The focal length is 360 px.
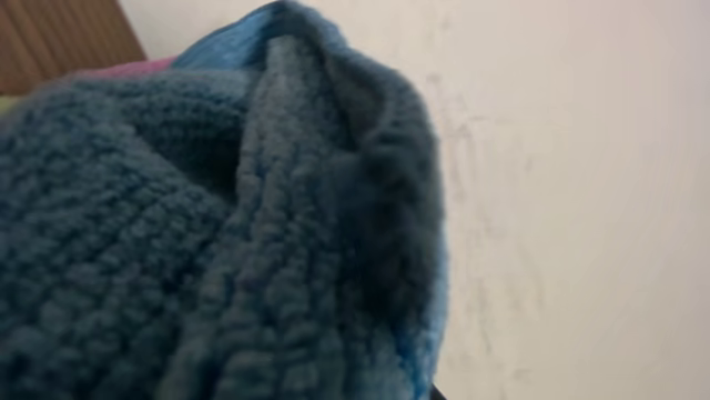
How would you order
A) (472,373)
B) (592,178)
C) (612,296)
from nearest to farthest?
(592,178)
(612,296)
(472,373)

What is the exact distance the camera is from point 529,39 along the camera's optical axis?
0.718 feet

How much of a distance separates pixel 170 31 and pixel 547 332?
12.73 inches

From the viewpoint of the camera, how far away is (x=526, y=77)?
22.5 centimetres

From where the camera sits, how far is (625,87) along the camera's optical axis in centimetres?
22.5

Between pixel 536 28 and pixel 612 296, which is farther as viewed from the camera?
pixel 612 296

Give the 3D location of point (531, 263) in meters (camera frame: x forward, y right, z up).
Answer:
(0.258, 0.125, -0.046)

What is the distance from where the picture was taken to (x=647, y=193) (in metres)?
0.240

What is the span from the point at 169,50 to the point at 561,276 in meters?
0.293

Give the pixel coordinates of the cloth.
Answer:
[222,222]

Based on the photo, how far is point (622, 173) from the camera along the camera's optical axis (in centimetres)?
23.8

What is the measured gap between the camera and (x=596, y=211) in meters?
0.245

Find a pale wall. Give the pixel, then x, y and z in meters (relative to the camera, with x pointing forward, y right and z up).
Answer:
[555, 167], at (0.239, 0.131, 0.022)

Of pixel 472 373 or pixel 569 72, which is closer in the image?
pixel 569 72

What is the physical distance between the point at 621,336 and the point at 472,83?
0.223m

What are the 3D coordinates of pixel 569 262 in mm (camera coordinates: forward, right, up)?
(256, 151, -45)

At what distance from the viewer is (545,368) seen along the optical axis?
11.18 inches

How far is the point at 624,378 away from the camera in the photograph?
28.4cm

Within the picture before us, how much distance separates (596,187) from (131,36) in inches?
11.75
